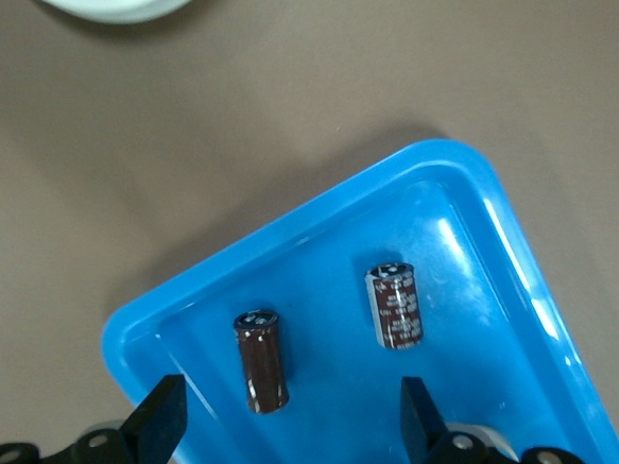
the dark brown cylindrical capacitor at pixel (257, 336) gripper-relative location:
0.027 metres left / 0.001 metres up / 0.087 metres forward
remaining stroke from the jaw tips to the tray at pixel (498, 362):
0.113 metres
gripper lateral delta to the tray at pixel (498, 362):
0.132 metres right
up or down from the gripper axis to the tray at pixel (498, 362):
down
